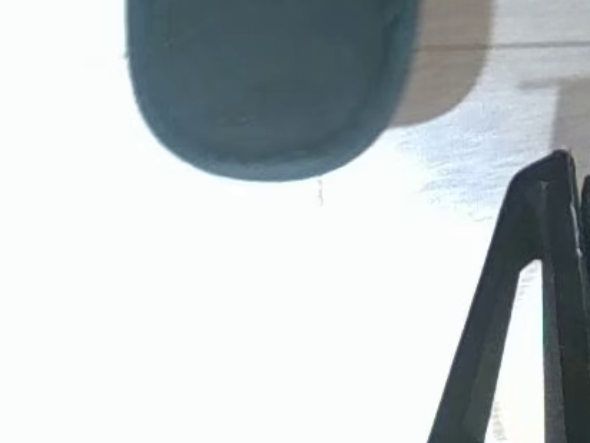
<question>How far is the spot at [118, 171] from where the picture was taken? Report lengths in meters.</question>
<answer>0.391 m.</answer>
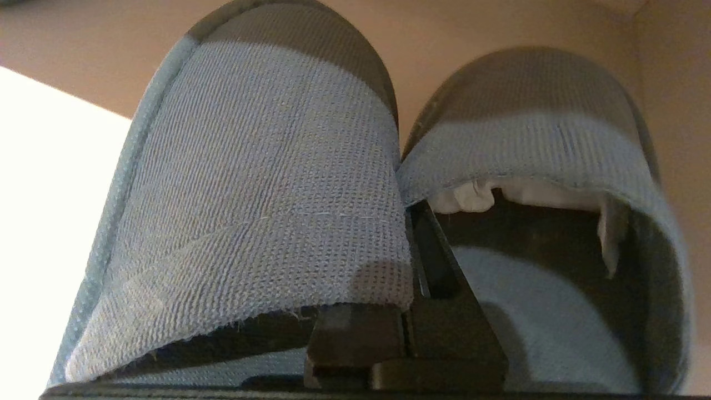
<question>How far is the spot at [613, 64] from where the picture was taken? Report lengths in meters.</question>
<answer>0.425 m.</answer>
